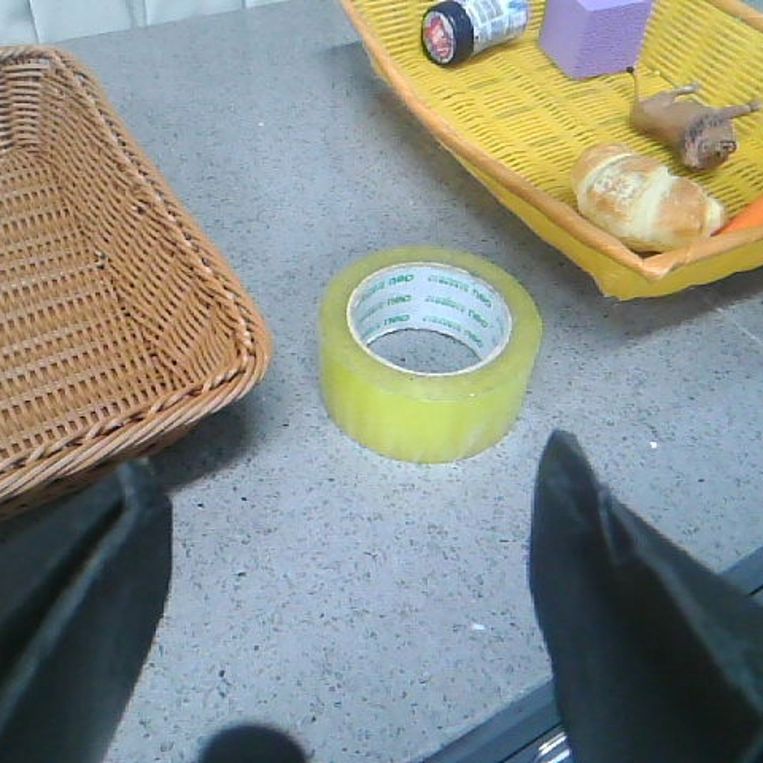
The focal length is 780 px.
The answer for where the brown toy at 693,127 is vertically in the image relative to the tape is up.
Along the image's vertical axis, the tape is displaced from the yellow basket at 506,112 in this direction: down.
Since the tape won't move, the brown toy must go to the left in the image to meet it.
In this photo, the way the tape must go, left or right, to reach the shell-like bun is right.
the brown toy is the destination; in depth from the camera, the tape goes farther
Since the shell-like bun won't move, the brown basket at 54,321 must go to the right in the image to meet it.
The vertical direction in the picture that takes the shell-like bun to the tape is down.
